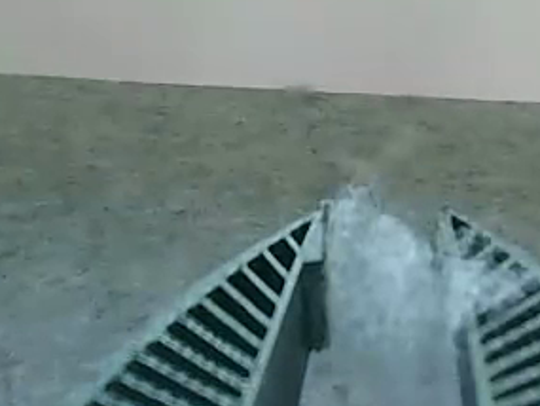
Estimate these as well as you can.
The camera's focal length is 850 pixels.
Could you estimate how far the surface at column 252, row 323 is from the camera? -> 11.5 centimeters
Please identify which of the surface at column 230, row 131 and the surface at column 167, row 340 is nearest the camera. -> the surface at column 167, row 340
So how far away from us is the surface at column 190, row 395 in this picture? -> 10.1 centimeters
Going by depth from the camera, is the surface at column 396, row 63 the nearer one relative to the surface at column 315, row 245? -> no
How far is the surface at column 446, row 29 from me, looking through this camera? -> 44.1 centimeters
